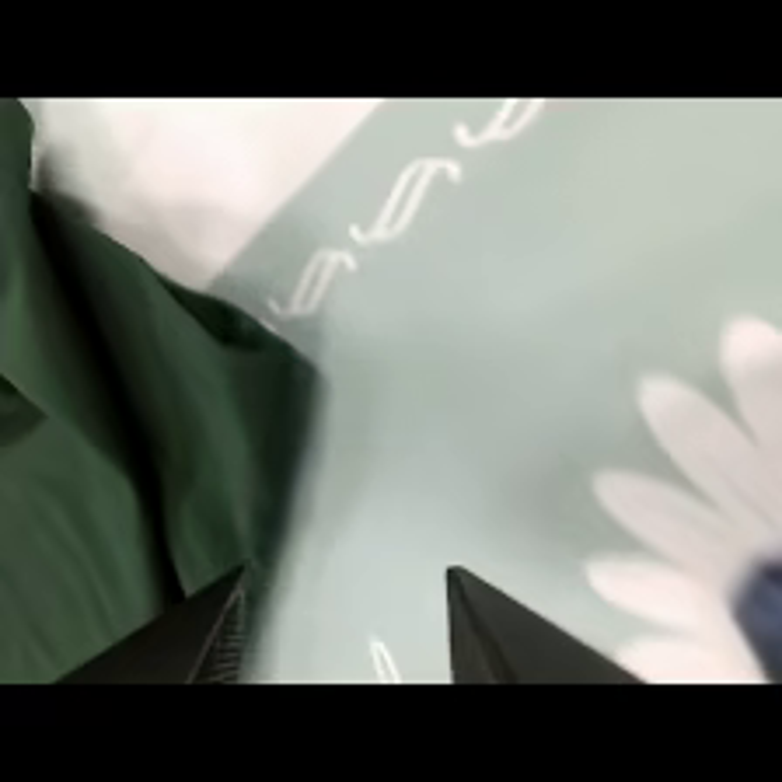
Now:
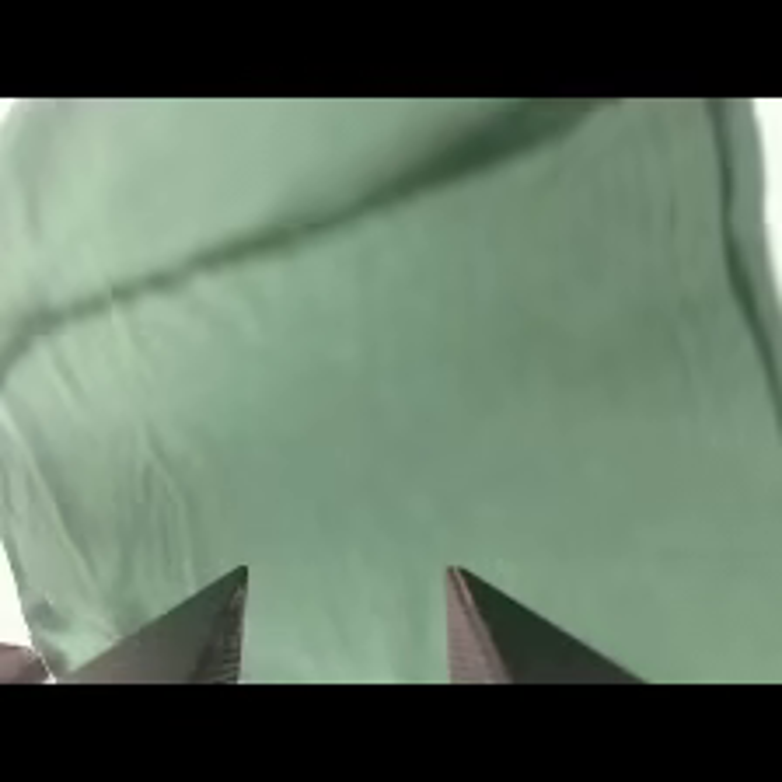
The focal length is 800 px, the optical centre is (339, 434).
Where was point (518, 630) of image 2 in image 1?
on the gripper
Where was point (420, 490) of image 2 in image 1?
hidden
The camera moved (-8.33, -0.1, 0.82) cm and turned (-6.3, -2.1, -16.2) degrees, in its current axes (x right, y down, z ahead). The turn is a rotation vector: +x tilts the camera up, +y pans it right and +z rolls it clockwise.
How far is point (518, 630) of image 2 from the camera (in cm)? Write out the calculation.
Match in image 1: it moves with the camera, so can't triangulate
Estimated depth ≈ 15.4 cm
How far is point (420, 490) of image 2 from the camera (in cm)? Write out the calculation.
Match in image 1: hidden, so can't triangulate
Estimated depth ≈ 30.7 cm
